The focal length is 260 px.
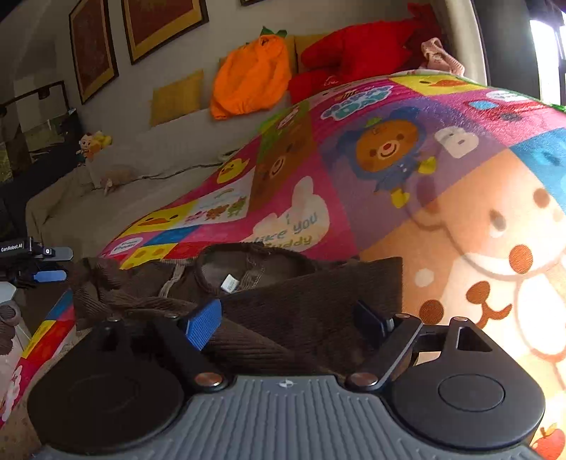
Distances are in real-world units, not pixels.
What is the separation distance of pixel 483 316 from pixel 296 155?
1.203ft

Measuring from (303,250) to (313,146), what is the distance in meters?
0.17

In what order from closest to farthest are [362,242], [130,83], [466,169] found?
1. [466,169]
2. [362,242]
3. [130,83]

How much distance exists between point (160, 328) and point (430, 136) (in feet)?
0.94

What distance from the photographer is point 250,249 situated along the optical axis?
305 mm

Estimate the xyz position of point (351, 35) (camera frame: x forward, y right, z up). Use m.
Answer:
(0.608, 0.194, 0.621)

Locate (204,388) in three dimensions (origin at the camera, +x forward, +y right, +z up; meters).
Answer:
(0.054, -0.020, -0.035)

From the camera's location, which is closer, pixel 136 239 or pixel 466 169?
pixel 466 169

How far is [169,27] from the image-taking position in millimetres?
1016

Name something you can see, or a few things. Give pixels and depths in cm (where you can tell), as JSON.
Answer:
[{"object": "orange pumpkin cushion", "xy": [251, 74], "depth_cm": 90.0}, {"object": "brown ribbed sweater", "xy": [283, 283]}, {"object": "yellow cushion", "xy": [177, 96], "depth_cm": 117.9}, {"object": "colourful patchwork blanket", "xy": [442, 170], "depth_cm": 21.1}, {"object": "red plush cushion", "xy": [354, 53], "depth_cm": 60.0}]

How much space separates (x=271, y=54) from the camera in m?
0.87

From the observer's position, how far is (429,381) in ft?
0.17

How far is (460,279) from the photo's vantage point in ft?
0.57

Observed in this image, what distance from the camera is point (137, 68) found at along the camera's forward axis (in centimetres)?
123.5

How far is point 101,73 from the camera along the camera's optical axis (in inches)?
52.38

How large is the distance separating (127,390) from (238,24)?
1405 mm

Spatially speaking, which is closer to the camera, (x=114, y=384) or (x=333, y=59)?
(x=114, y=384)

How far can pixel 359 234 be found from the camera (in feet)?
0.91
